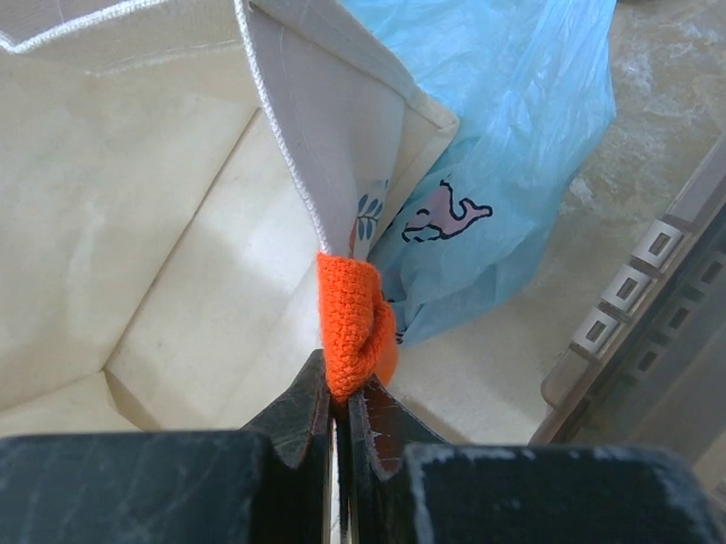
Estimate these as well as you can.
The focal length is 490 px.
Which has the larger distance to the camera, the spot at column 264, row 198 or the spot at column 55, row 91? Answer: spot at column 264, row 198
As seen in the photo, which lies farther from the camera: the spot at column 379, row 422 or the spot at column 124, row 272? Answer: spot at column 124, row 272
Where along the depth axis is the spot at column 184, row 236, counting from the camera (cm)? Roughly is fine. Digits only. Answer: 38
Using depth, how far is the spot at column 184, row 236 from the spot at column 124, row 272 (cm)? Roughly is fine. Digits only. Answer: 5
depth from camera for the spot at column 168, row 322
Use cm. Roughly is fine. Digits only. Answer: 39
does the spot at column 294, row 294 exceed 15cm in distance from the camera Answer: yes
